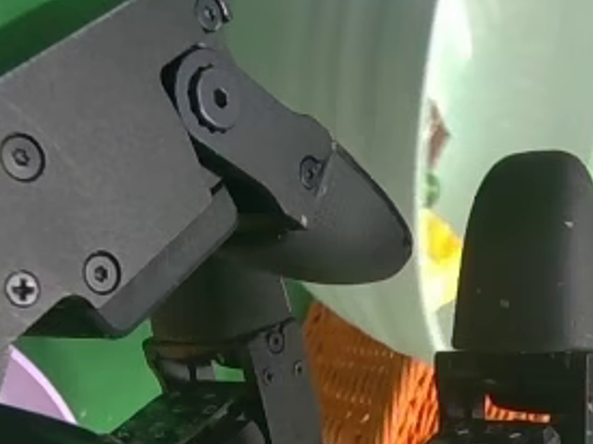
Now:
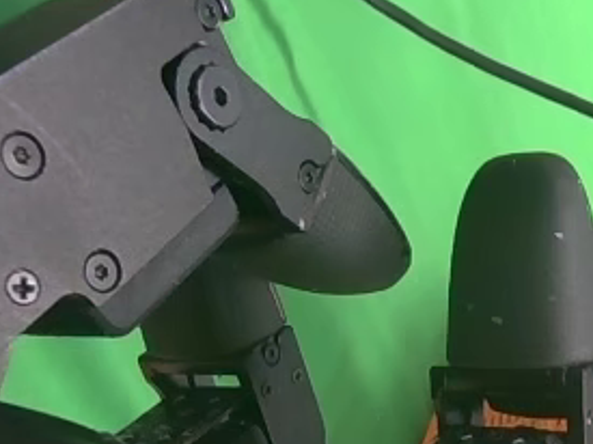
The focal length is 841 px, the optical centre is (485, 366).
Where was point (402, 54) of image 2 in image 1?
out of view
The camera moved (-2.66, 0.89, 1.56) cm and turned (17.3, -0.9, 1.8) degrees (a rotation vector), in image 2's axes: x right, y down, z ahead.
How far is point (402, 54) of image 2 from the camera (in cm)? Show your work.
In image 1: out of view, so can't triangulate
Depth ≈ 40.2 cm
